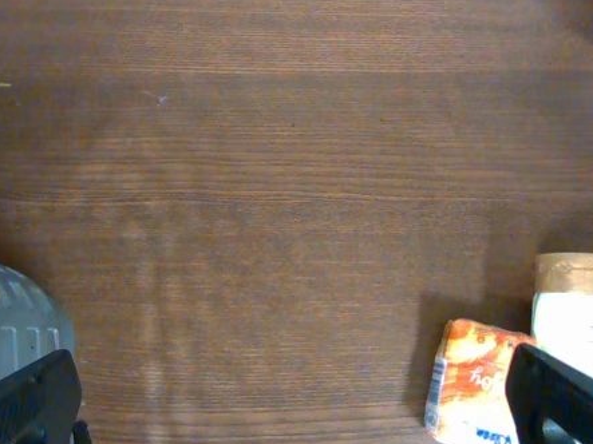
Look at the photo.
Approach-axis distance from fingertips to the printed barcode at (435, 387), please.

132 millimetres

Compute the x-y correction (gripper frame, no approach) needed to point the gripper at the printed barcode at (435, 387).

right: 90 millimetres; down: 147 millimetres

